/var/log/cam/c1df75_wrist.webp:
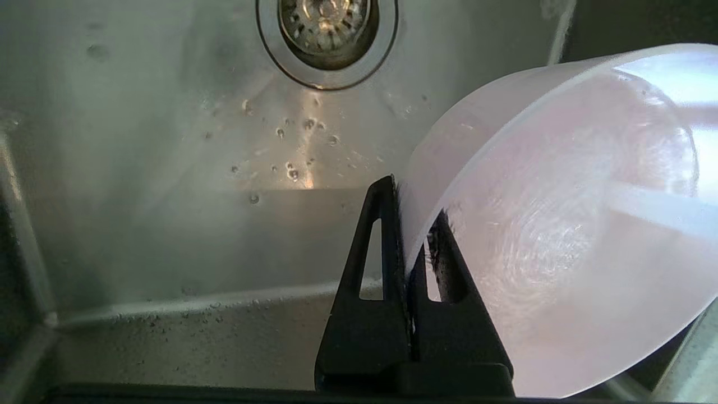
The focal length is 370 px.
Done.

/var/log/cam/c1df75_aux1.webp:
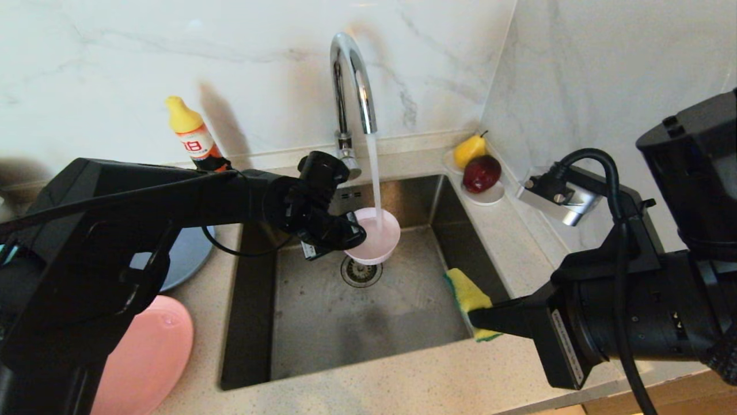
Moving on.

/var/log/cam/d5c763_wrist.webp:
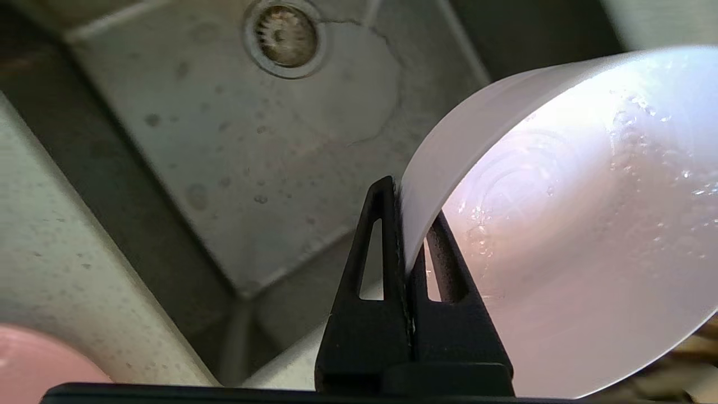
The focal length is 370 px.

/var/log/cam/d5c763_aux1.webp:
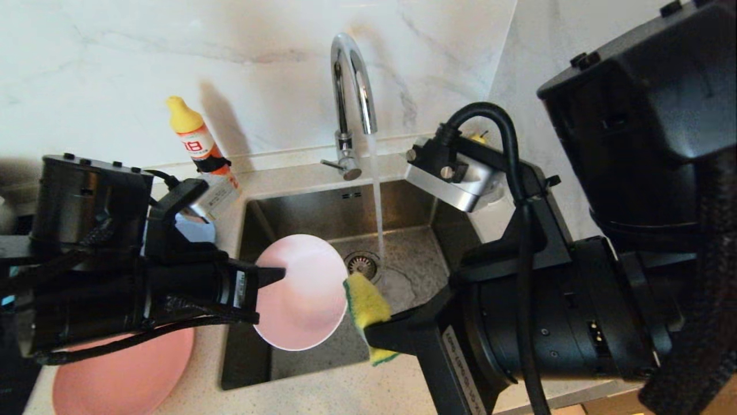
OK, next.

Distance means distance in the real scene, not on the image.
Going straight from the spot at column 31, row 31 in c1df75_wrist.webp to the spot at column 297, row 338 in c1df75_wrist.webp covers 30.8 cm.
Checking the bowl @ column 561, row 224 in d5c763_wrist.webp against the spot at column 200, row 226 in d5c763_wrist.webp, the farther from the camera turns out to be the spot at column 200, row 226 in d5c763_wrist.webp.
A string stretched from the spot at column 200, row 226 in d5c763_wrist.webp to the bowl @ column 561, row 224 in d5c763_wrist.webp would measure 40.4 cm.
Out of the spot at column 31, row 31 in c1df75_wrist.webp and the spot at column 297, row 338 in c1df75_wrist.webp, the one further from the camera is the spot at column 297, row 338 in c1df75_wrist.webp.
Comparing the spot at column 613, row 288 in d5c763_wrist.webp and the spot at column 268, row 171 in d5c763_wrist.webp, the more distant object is the spot at column 268, row 171 in d5c763_wrist.webp.
